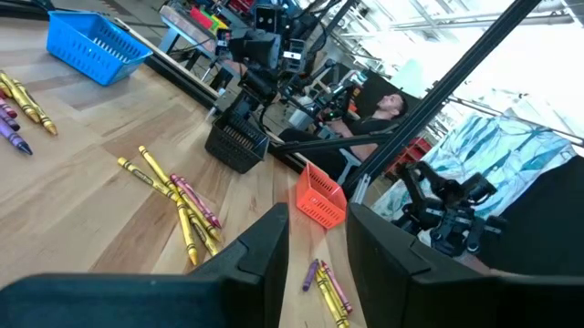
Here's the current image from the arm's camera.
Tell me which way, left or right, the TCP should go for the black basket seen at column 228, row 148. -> left
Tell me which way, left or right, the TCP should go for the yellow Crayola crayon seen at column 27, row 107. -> left
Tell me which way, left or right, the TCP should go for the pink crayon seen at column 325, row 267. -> right
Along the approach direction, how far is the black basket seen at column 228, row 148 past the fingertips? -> About 41.4cm along the axis.
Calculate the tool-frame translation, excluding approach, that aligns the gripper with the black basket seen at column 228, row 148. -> It's 13.0cm to the left and 9.7cm down in the gripper's frame.
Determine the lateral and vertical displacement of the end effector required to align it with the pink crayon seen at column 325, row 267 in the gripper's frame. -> The in-plane displacement from the gripper axis to the pink crayon seen at column 325, row 267 amounts to 3.9cm to the right and 26.6cm down.
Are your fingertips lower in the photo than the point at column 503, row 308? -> No.
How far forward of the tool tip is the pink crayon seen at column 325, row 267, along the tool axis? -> Approximately 30.2cm.
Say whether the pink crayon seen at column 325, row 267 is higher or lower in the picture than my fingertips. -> In the picture, the pink crayon seen at column 325, row 267 appears lower than the fingertips.
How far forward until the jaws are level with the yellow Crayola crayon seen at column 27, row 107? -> Roughly 22.4cm ahead of the tips.
